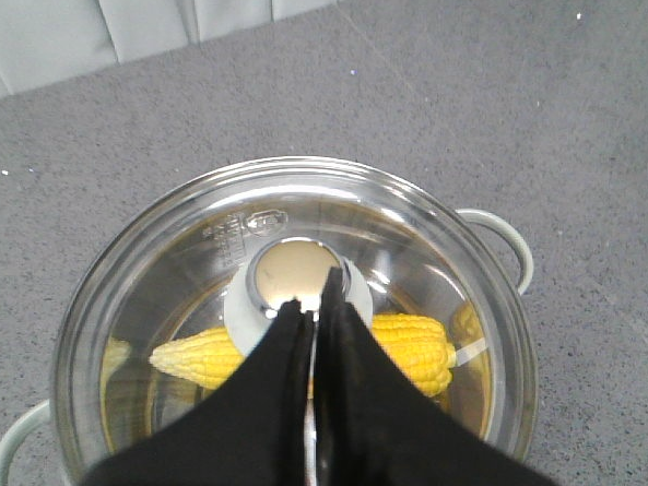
(1) Distance to point <31, 149> exceeds distance to the yellow corn at <410, 345> by how much? [millimetres] Use a full sentence.
Solution: Subtracting the depth of the yellow corn at <410, 345> from that of point <31, 149> gives 210 mm.
(2) Point <461, 348> is how far from the camera? [millimetres] Use a full sentence.
Solution: As far as I can tell, point <461, 348> is 315 mm from the camera.
(3) How far is point <31, 265> from where the picture was taken? [millimetres] Tell me briefly.
Solution: Point <31, 265> sits 461 mm from the camera.
(4) How far away from the viewer does point <92, 36> sit? [millimetres] Tell me briefly.
Solution: Point <92, 36> is at a depth of 565 mm.
(5) Please report the distance between the lens and point <467, 163>. [millimetres] Tell me briefly.
Solution: Point <467, 163> sits 541 mm from the camera.
